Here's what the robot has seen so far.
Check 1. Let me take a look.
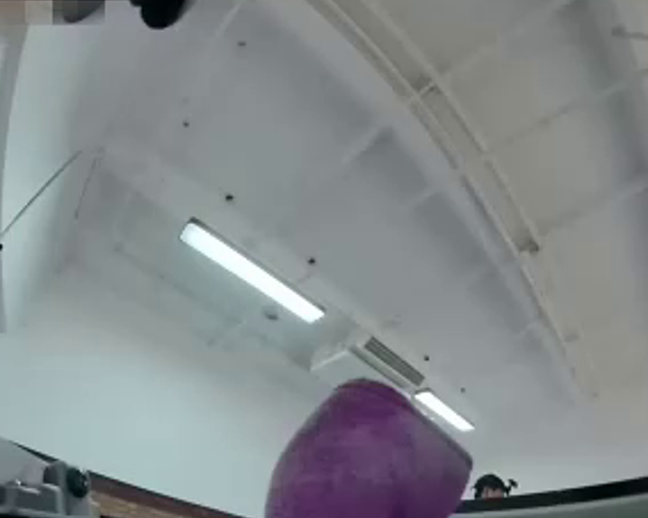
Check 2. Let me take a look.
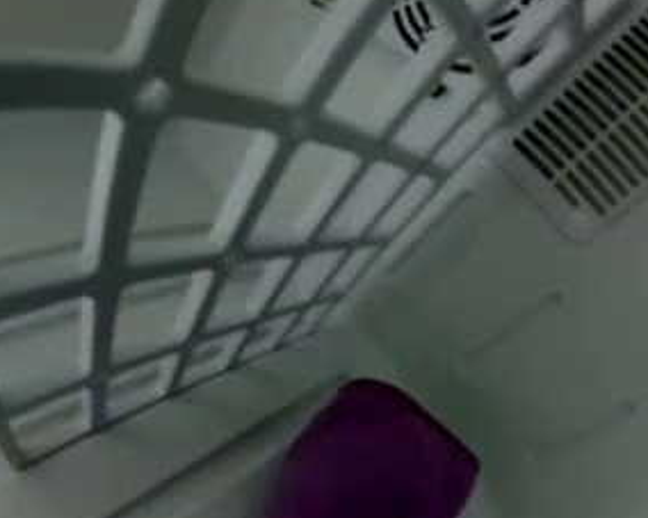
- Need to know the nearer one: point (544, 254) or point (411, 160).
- point (411, 160)
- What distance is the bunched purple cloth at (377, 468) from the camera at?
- around 0.3 feet
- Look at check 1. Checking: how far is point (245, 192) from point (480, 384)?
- around 11.9 feet
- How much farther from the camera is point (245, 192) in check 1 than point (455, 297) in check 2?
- 9.2 feet
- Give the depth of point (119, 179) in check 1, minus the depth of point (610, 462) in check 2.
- 8.6 feet
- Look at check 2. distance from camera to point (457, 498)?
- around 0.3 feet
